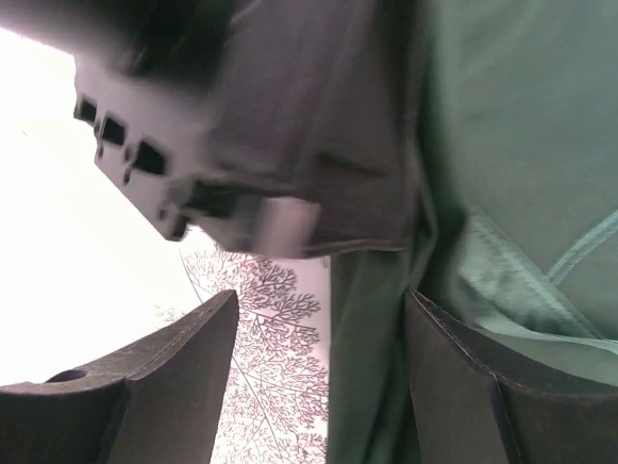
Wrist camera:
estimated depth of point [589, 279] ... 152 millimeters
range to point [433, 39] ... 143 millimeters
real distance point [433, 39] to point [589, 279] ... 105 millimeters
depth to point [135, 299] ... 177 millimeters
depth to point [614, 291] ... 151 millimeters
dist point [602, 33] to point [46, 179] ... 214 millimeters
